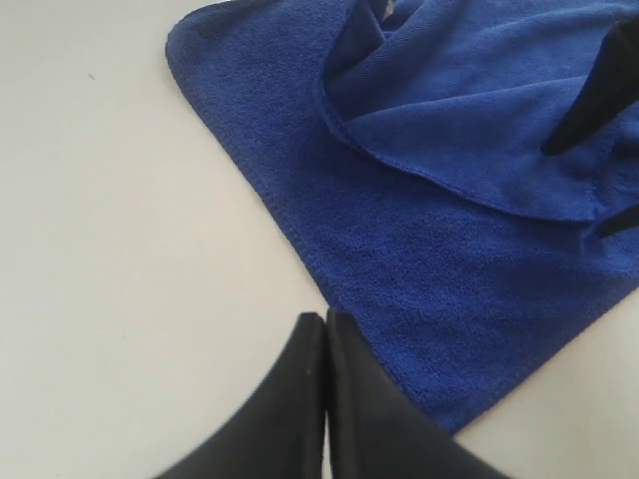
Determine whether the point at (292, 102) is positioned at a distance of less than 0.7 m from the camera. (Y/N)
Y

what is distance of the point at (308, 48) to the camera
approximately 32.1 cm

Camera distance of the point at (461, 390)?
approximately 22.7 cm

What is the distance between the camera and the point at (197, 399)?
approximately 21.8 cm

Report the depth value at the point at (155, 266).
approximately 25.0 cm

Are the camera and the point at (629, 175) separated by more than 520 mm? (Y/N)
N

